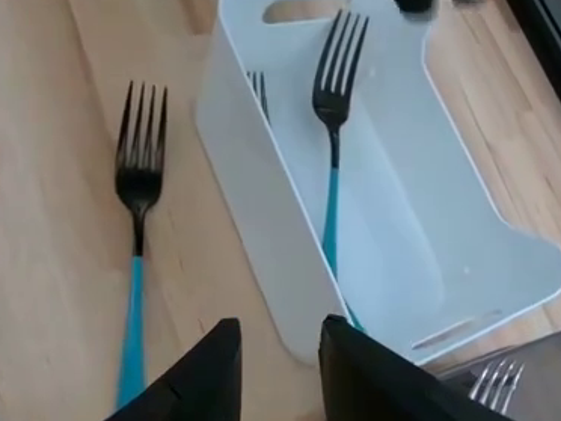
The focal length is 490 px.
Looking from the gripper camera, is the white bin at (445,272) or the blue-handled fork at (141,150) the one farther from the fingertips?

the white bin

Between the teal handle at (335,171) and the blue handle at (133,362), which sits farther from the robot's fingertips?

the teal handle

